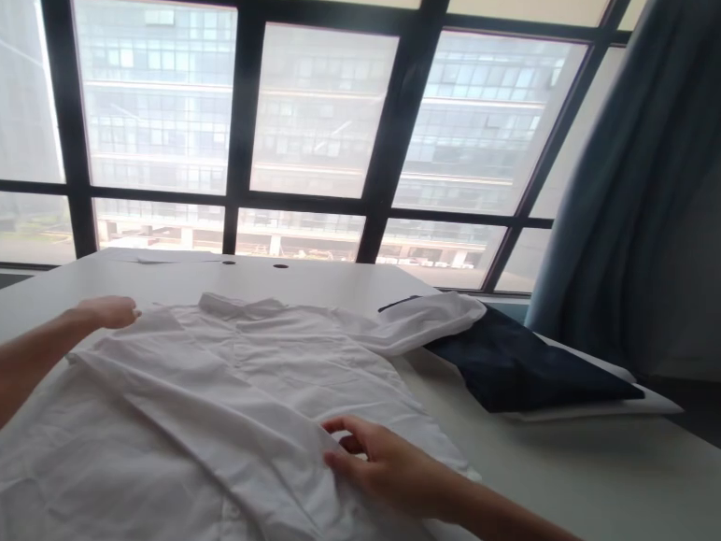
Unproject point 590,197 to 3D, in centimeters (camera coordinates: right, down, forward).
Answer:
(111.2, -50.8, 194.6)

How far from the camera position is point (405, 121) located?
1631 millimetres

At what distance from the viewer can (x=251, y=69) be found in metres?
1.264

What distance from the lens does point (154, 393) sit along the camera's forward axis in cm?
32.8

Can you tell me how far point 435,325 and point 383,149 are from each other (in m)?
1.419

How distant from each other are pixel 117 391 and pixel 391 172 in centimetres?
172.3

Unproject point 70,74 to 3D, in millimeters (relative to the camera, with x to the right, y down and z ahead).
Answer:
(-1205, -1128, 929)

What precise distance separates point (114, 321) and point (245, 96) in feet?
5.120

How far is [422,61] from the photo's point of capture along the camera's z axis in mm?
1582

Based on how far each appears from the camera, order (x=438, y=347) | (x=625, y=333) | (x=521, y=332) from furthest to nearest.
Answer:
1. (x=625, y=333)
2. (x=521, y=332)
3. (x=438, y=347)

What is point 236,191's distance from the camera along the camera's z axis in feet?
4.725

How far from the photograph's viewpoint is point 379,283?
115.3cm

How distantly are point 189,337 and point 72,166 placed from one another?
4.981 ft

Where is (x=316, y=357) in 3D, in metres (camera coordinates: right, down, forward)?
(-0.078, 0.199, 0.527)

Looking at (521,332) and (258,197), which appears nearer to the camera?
(521,332)

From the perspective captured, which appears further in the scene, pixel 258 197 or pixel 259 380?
pixel 258 197

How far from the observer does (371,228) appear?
1.804m

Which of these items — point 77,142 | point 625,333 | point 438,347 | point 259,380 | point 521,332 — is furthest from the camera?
point 625,333

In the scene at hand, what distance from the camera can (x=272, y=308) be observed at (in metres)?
0.664

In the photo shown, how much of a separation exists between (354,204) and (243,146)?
71.7cm

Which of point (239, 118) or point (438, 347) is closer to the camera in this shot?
point (438, 347)

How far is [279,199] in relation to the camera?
1.548 meters

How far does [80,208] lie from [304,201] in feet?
4.046
